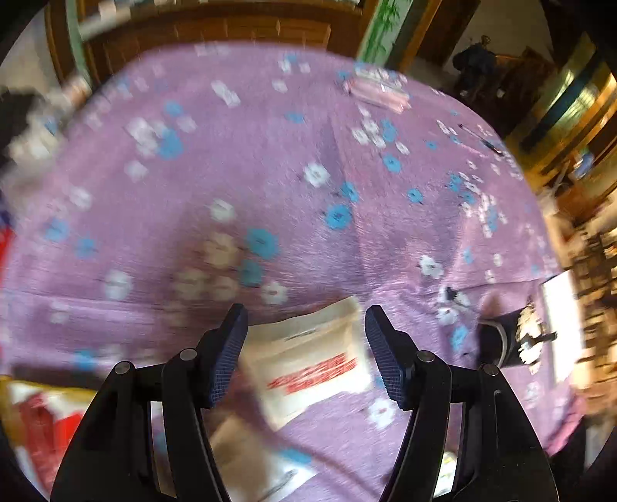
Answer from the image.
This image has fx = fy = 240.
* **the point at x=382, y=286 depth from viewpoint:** 17.6 cm
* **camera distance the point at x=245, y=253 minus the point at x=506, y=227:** -9.2 cm
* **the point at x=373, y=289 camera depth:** 17.3 cm
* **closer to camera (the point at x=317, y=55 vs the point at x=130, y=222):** The point at x=130, y=222
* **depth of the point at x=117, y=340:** 12.0 cm
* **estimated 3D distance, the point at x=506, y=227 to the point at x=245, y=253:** 36.5 cm
